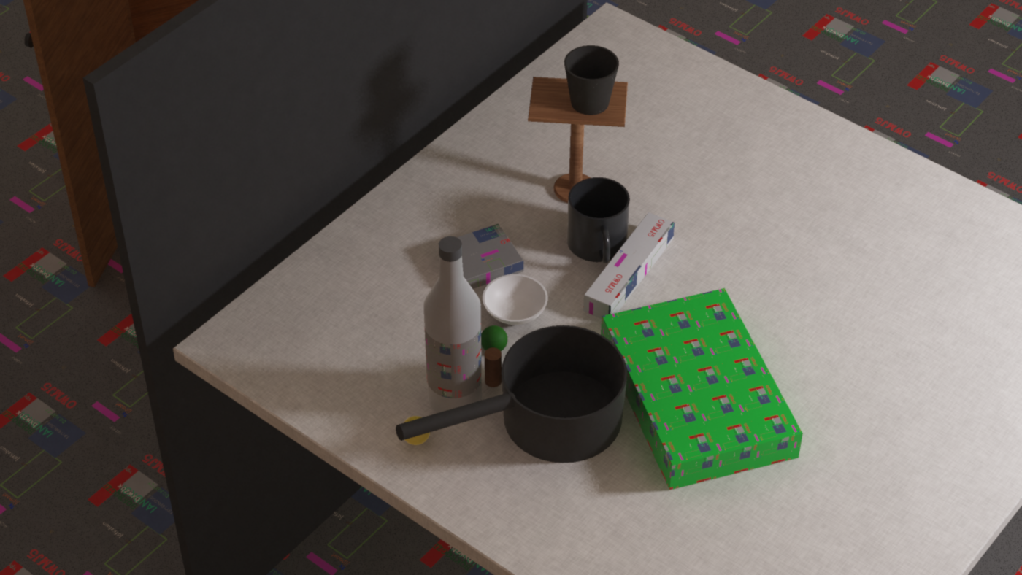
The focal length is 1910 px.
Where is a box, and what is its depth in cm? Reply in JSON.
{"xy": [628, 266], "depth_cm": 281.1}
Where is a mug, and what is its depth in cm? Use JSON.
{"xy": [597, 219], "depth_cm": 280.3}
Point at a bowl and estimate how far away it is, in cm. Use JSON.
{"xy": [515, 298], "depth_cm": 280.9}
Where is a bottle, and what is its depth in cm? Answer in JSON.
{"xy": [452, 334], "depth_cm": 253.5}
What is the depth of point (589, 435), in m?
2.57
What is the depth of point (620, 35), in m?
3.24
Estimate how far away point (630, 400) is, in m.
2.67
